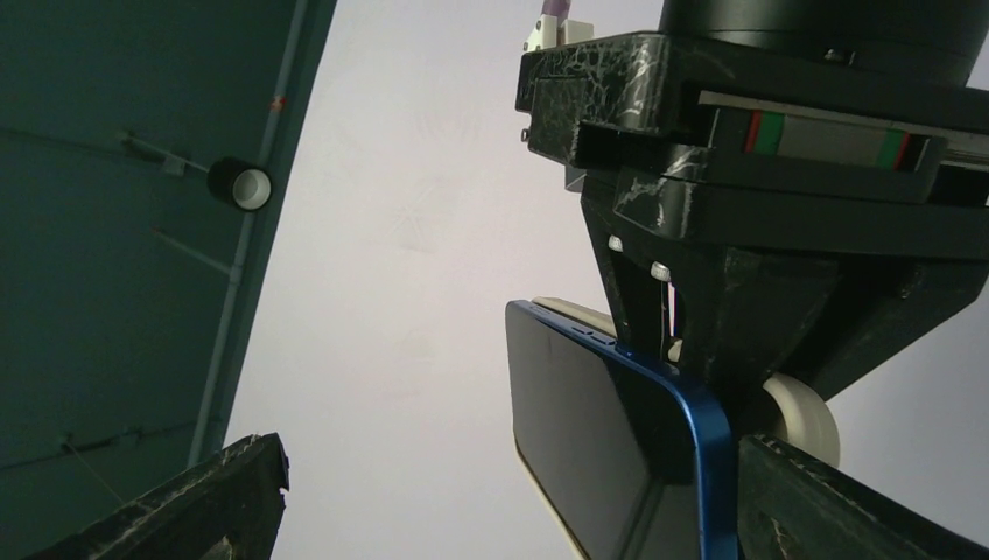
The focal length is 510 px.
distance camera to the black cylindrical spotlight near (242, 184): 1880 millimeters
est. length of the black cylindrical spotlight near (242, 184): 241 millimeters
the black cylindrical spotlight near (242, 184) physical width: 162 millimeters
